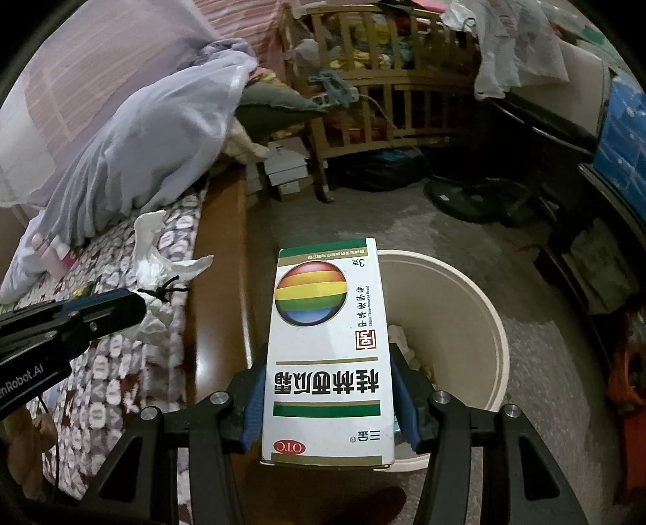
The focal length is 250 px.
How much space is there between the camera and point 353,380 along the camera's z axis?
8.6 centimetres

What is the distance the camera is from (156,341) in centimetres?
13.8

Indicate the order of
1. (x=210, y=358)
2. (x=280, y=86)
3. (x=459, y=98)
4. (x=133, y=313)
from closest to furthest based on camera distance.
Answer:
(x=133, y=313)
(x=210, y=358)
(x=280, y=86)
(x=459, y=98)

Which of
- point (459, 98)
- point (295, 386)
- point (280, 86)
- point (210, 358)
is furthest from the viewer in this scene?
point (459, 98)

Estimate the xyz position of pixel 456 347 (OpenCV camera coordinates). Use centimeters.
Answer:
(19.5, 9.1, 32.7)

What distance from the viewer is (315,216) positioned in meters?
0.971

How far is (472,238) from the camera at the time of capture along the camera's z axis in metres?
0.787

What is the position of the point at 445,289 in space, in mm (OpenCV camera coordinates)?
(164, 5, 313)

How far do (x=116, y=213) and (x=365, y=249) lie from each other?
0.550 m

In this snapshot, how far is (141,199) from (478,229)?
3.366 feet

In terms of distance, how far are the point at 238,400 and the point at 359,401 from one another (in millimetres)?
42

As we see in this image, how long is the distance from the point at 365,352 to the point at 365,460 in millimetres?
41

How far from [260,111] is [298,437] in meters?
0.434

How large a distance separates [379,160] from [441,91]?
0.416 meters

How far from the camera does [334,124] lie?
79.4 centimetres

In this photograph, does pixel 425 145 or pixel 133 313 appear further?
pixel 425 145

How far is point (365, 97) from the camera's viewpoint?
0.687m

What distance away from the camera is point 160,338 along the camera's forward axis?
13.9 centimetres

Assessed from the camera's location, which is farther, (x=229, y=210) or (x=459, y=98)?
(x=459, y=98)

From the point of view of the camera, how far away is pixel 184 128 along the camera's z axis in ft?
0.838

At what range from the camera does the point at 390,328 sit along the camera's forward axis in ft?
1.359

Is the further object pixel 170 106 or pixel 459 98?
pixel 459 98

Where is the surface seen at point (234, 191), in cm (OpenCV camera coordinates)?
(-13.6, -14.2, 33.7)
